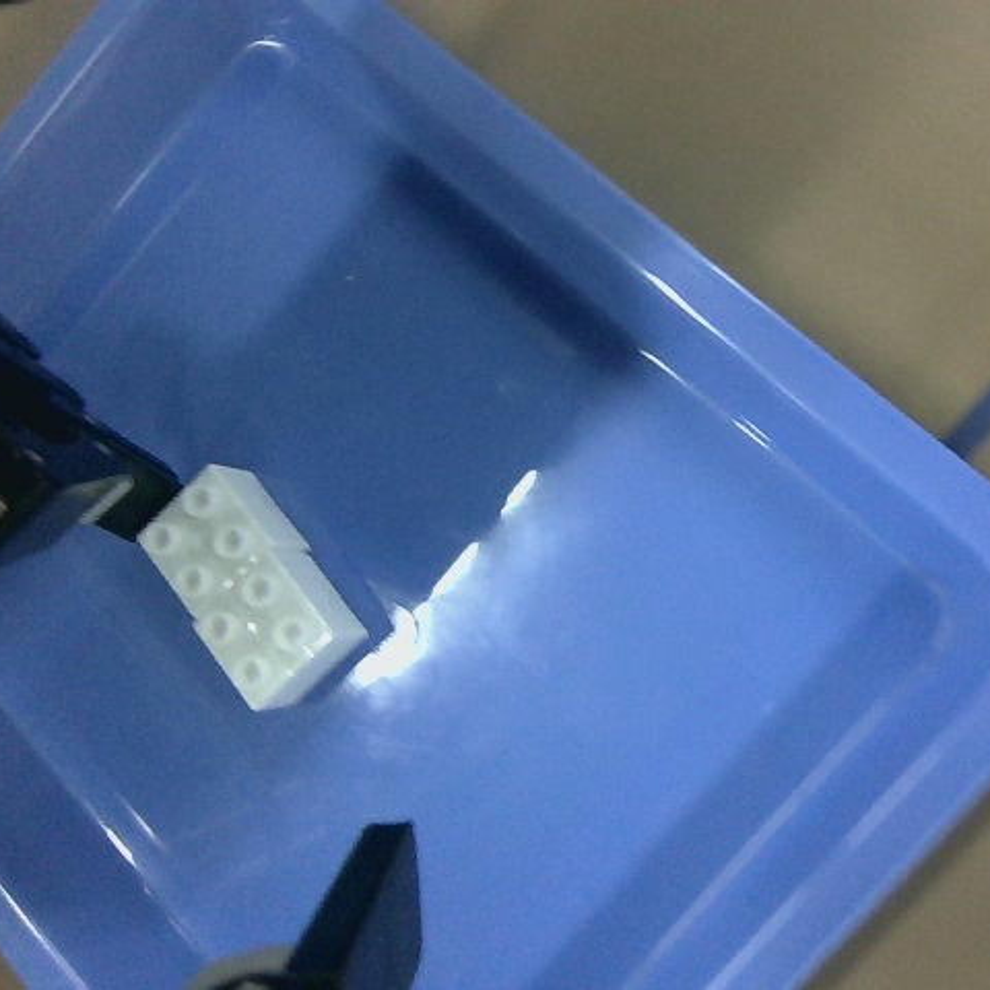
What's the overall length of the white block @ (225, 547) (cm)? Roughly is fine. The maximum extent of the white block @ (225, 547) is roughly 7 cm.
